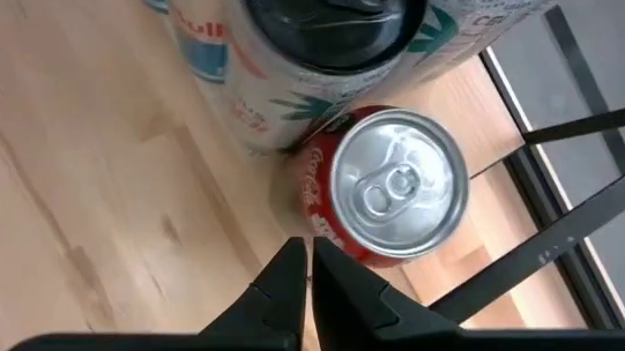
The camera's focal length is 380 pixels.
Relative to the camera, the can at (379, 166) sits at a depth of 13.2cm.
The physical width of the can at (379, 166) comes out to 6.2cm.
